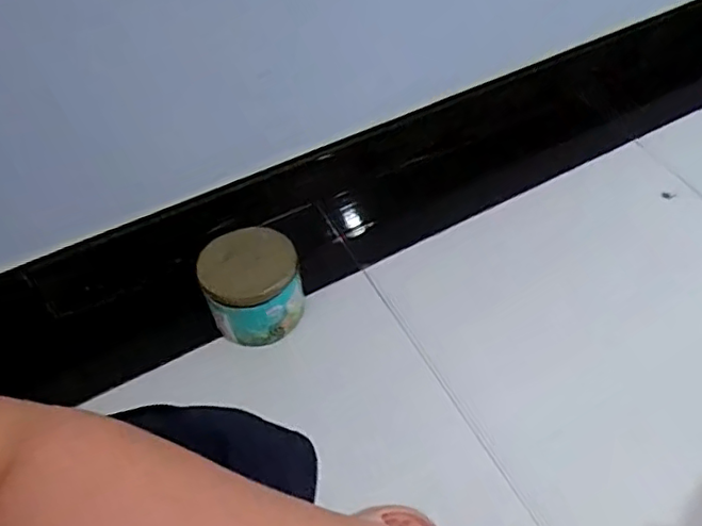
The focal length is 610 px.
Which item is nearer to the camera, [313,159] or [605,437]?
[605,437]

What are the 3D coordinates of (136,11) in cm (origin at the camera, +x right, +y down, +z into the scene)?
(-19.0, -22.6, 55.2)

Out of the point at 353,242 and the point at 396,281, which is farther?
the point at 353,242

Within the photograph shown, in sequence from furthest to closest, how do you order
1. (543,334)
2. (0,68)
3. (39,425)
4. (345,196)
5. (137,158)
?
(345,196)
(543,334)
(137,158)
(0,68)
(39,425)

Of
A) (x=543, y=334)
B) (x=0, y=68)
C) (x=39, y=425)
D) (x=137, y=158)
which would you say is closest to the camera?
(x=39, y=425)

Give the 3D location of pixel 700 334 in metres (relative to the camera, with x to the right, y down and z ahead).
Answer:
(0.514, 0.105, 0.866)

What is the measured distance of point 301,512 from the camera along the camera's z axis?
27.9 centimetres

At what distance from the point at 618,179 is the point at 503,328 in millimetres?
372

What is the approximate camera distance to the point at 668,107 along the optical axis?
135.4 cm

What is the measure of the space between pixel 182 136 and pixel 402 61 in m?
0.34

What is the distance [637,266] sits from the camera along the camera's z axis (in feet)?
3.05

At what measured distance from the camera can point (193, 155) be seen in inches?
33.59

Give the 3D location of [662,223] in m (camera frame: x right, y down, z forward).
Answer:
(0.521, -0.067, 0.982)

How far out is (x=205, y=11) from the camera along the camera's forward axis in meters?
0.60

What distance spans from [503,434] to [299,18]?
606 mm

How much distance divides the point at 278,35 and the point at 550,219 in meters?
0.53

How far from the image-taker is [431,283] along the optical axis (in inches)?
37.51

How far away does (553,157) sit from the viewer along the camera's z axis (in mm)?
1298

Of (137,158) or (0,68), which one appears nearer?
(0,68)

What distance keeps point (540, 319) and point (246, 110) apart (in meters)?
0.52

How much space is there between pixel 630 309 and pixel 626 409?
0.15 metres

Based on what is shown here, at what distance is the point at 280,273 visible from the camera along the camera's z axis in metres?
0.82

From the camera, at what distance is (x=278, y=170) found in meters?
0.96
